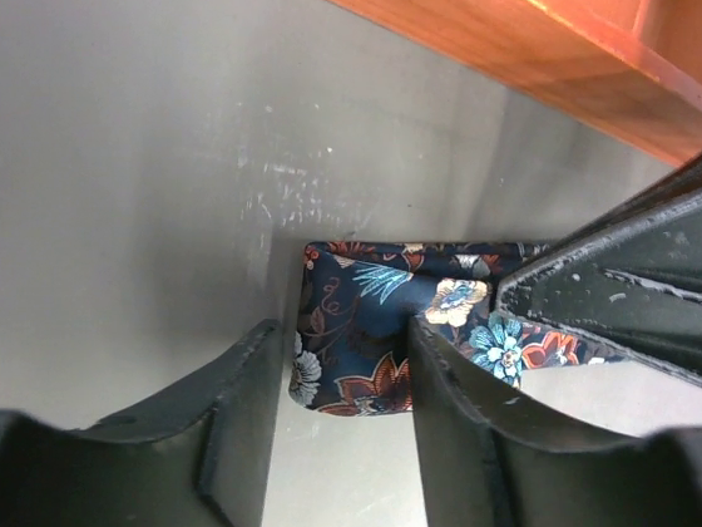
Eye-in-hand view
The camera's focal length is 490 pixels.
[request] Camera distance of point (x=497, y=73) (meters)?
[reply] 0.169m
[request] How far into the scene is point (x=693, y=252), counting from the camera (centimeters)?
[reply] 13.3cm
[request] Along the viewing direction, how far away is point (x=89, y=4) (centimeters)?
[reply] 11.1cm
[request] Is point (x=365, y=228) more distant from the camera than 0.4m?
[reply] No
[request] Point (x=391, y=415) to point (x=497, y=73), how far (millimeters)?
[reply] 128mm
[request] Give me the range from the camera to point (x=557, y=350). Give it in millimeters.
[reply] 209mm
